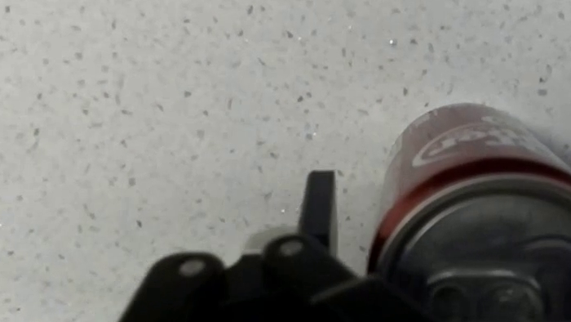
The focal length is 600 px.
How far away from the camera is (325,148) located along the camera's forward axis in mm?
218

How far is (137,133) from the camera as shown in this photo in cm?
23.1

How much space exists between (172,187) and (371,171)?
75 mm

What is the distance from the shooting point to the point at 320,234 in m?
0.13

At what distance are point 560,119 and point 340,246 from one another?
9.2 centimetres

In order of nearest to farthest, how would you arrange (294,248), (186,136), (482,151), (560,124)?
1. (294,248)
2. (482,151)
3. (560,124)
4. (186,136)

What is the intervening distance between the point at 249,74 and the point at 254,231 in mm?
58

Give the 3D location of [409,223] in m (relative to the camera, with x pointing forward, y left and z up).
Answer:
(0.133, -0.028, -0.014)

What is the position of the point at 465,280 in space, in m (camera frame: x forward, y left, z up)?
(0.131, -0.040, -0.027)

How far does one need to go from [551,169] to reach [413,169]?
0.118ft

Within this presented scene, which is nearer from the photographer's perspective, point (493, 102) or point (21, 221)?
point (493, 102)

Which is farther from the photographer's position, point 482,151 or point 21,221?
point 21,221

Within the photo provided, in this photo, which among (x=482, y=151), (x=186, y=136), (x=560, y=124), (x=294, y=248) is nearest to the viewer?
(x=294, y=248)

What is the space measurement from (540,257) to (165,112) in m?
0.15

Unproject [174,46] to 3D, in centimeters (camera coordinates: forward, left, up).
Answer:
(22.2, 4.0, 4.1)

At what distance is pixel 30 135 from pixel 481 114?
0.17 meters

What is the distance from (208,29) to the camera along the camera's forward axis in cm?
21.8

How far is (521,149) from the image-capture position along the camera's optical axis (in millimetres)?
143

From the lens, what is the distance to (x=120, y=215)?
238 millimetres

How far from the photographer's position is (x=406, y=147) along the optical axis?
0.595 ft

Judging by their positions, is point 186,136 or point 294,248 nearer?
point 294,248

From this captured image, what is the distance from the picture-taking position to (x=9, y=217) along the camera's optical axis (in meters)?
0.25

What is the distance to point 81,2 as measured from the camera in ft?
0.74
